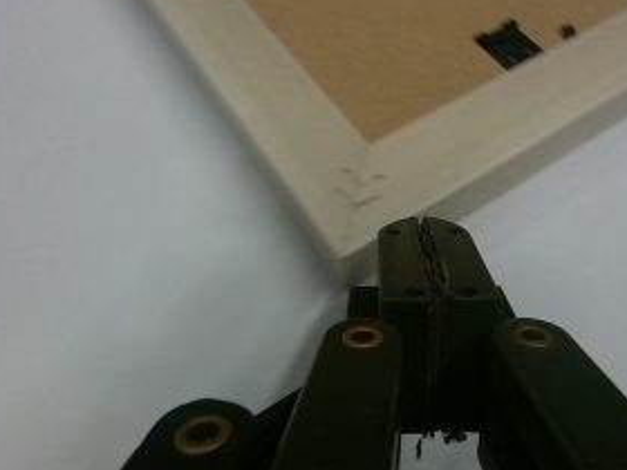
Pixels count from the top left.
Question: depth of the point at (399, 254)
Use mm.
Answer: Depth: 93 millimetres.

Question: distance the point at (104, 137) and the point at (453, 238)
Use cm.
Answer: approx 12.3 centimetres

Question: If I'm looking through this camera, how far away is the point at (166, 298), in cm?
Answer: Looks like 13.8 centimetres.

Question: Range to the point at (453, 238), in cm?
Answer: It's 9.7 centimetres away.

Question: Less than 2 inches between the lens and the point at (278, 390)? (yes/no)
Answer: no

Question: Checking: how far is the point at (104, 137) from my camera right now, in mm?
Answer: 167 millimetres.

